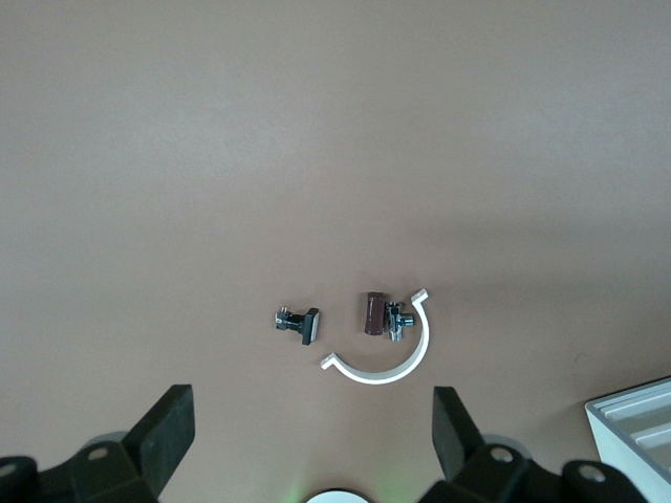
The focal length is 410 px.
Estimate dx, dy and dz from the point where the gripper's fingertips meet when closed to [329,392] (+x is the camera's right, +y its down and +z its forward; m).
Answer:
(-0.004, 0.160, 0.496)

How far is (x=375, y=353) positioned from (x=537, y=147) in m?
0.390

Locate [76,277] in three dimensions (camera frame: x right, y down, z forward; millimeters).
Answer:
(-413, 33, 634)

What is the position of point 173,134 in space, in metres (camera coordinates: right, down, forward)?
(-0.240, -0.176, 0.588)

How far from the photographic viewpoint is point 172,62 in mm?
568

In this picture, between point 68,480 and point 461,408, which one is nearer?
point 68,480

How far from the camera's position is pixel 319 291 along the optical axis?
0.629 meters

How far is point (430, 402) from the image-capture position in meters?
0.659

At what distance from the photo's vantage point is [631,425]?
0.625 meters

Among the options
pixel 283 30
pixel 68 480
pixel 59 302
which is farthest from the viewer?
pixel 59 302

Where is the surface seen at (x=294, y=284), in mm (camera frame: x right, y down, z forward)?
(-69, 44, 627)

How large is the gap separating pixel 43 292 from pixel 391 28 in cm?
66.2

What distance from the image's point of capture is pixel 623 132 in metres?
0.571

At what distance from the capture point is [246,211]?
1.992ft

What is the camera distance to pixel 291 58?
0.563 meters

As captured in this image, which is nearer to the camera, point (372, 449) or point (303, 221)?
point (303, 221)

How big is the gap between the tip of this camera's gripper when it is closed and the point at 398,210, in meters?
0.467

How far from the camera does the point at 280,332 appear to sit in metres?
0.642

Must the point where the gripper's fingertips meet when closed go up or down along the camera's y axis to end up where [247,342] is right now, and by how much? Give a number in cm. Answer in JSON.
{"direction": "down", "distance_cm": 7.5}

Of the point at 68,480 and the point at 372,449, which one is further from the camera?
the point at 372,449

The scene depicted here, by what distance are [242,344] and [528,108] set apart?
0.553 m

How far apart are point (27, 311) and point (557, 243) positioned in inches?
32.86

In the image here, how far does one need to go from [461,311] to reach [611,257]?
0.778 feet

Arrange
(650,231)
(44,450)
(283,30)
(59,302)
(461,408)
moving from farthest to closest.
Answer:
(44,450), (59,302), (650,231), (283,30), (461,408)

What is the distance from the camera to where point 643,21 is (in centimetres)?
54.3

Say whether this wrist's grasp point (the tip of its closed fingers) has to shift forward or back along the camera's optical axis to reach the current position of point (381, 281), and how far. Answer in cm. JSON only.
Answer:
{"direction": "forward", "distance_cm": 45.8}

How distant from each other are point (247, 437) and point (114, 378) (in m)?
0.241
